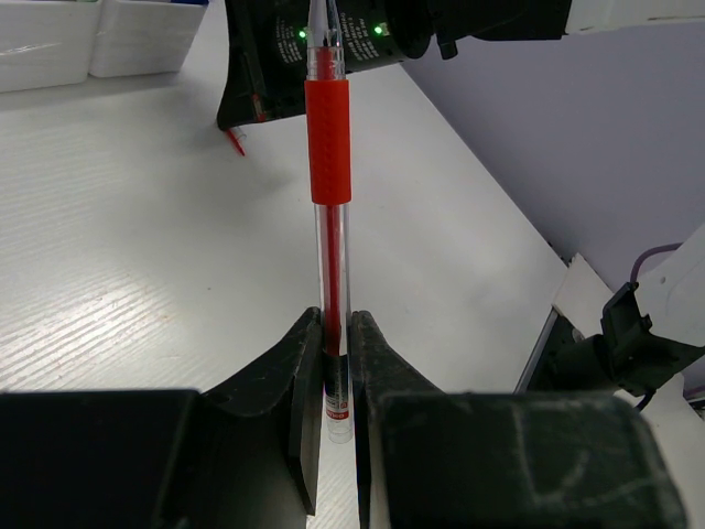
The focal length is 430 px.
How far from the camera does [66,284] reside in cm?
25.6

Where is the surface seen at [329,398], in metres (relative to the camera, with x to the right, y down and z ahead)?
(-0.008, 0.038, 0.128)

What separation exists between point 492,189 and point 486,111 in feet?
0.460

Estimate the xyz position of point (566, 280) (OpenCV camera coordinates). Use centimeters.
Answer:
(31.9, 1.5, 64.9)

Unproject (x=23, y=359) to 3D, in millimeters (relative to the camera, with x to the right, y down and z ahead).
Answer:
(-176, 47, 226)

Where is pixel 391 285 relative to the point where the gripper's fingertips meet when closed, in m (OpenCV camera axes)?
(0.041, -0.001, 0.272)

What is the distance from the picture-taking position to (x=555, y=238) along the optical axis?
0.728 meters

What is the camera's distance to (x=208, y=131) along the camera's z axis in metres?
0.384

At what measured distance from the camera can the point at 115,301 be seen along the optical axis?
0.876ft

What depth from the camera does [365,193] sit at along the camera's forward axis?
47.3 cm

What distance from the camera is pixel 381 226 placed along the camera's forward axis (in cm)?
46.0

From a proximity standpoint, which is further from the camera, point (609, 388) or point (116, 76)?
point (609, 388)

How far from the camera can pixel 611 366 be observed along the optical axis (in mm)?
431

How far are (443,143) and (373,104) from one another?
12.8cm

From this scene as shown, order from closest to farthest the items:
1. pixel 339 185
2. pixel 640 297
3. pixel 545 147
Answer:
pixel 339 185 → pixel 640 297 → pixel 545 147

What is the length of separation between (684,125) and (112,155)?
682 millimetres

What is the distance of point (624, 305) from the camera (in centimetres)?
42.3

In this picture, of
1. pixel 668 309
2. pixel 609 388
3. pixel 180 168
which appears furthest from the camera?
pixel 609 388

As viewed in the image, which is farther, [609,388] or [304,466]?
[609,388]

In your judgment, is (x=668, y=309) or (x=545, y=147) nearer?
(x=668, y=309)

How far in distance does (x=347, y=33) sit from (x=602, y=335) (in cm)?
40.3

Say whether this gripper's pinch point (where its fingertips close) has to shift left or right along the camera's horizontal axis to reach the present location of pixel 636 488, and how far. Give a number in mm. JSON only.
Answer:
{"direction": "right", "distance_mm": 26}

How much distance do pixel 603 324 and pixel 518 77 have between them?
41.2 cm

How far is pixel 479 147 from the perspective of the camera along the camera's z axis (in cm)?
73.7

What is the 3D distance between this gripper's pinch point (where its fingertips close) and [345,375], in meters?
0.062

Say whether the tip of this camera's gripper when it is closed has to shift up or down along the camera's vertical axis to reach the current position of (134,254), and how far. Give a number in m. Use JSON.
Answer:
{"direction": "up", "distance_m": 0.027}

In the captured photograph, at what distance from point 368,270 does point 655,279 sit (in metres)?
0.261
